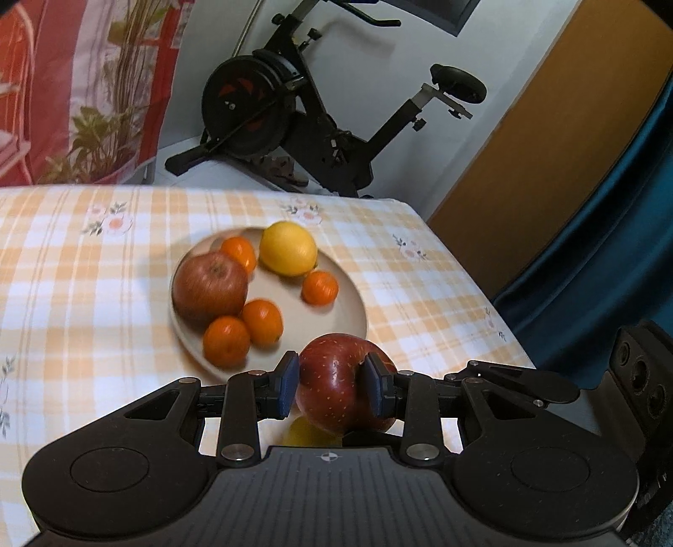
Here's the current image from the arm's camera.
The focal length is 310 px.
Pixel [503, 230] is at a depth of 31 inches.
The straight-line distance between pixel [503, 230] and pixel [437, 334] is 22 inches.
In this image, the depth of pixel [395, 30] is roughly 39 inches.
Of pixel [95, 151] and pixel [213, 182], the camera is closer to pixel [95, 151].
